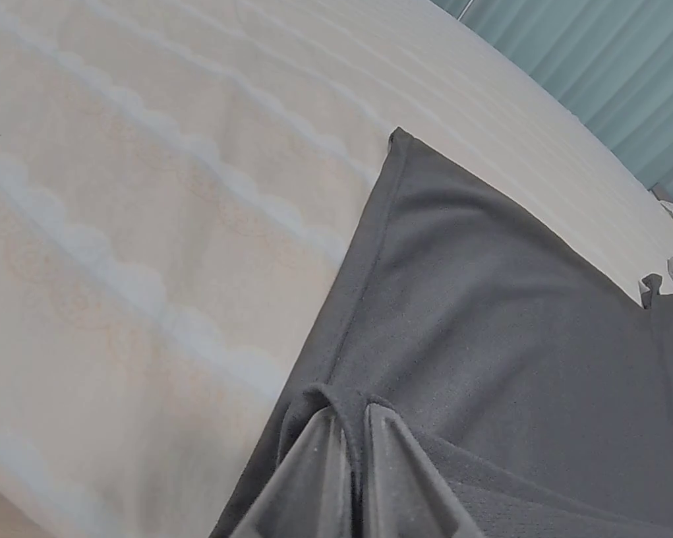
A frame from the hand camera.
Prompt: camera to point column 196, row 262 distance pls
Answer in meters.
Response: 0.144 meters

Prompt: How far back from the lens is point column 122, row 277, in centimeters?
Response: 12.5 centimeters

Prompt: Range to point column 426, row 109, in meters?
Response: 0.338 meters

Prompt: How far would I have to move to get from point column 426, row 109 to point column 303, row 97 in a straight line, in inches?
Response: 6.2 inches

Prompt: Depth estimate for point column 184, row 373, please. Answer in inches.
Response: 4.8 inches

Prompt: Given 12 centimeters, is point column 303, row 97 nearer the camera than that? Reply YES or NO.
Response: NO

